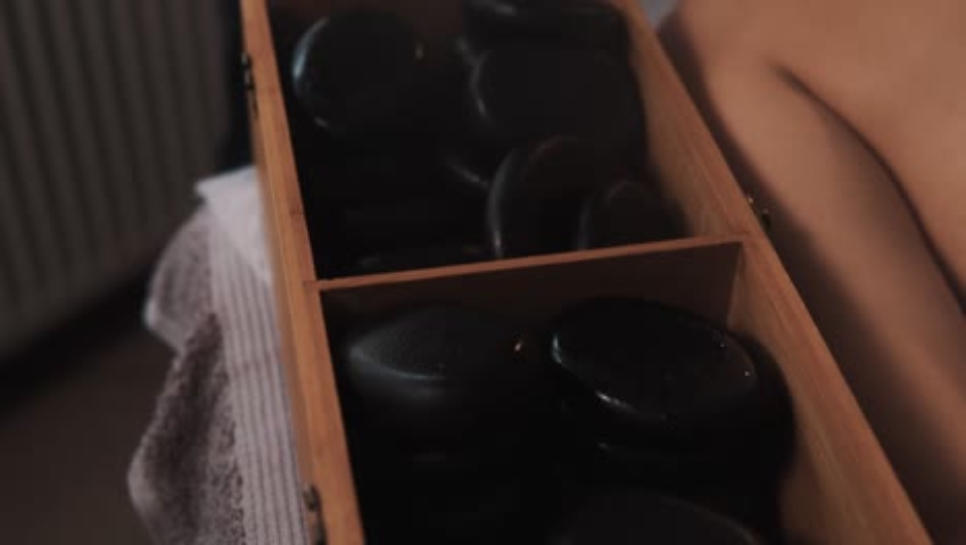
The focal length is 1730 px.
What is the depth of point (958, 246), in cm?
55.8
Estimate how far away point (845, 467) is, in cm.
50.3
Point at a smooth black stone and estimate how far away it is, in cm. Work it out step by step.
Pixel: (657, 374)
Edges: (552, 331), (760, 413)
Size in pixels = √((760 − 552)² + (413 − 331)²) = 224 px
Actual size ≈ 7.0 cm
Depth = focal length × actual size / size in pixels = 1730 × 7.0 / 224 = 54.1 cm
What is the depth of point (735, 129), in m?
0.648
